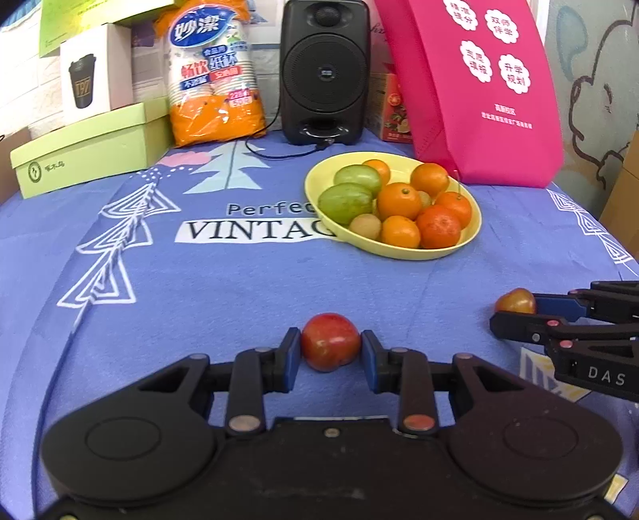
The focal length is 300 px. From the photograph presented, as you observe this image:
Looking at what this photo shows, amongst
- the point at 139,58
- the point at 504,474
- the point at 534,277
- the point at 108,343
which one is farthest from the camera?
the point at 139,58

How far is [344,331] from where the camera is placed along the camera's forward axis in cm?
14.4

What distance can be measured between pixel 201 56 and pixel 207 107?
0.281 feet

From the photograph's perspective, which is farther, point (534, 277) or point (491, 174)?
point (491, 174)

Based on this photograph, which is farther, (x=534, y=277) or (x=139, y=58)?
(x=139, y=58)

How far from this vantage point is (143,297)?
185 mm

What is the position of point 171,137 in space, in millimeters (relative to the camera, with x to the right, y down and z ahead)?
(-253, -202, 396)

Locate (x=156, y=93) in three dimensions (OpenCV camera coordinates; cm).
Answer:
(-31.1, -30.5, 40.1)

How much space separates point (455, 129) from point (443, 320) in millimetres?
253

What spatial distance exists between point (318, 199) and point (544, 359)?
22.4 cm

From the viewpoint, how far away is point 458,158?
1.075ft

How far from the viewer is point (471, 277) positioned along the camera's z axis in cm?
22.9

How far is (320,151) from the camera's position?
0.396 meters

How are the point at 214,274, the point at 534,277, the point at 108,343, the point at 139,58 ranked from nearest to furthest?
1. the point at 108,343
2. the point at 214,274
3. the point at 534,277
4. the point at 139,58

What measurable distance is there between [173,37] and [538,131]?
599mm

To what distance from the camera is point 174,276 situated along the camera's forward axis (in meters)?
0.204

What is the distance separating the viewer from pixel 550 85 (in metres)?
0.351

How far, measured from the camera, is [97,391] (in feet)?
0.401

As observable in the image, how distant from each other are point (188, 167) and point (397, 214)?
0.278 metres

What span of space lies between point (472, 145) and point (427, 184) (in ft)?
0.376

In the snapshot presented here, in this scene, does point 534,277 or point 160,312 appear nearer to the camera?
point 160,312

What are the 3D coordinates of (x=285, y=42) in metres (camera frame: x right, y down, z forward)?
(-0.061, -0.302, 0.321)

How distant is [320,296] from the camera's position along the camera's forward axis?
0.206m
